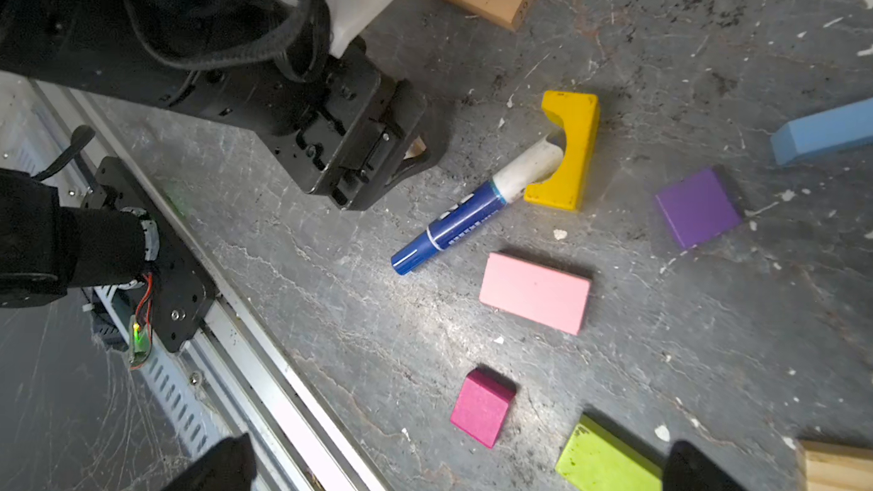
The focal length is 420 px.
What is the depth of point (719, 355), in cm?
21.6
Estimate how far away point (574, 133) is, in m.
0.224
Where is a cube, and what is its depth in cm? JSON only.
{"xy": [846, 490], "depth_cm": 18.3}
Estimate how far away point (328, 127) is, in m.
0.196
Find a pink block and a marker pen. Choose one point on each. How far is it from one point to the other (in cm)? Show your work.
Pink block: at (535, 291), depth ≈ 24.0 cm
Marker pen: at (474, 211), depth ≈ 25.5 cm
Difference in the image plane ≈ 5.5 cm
Depth difference = 25.5 - 24.0 = 1.5 cm
Distance = √(difference in the image plane² + depth difference²) = √(5.5² + 1.5²) = 5.7 cm
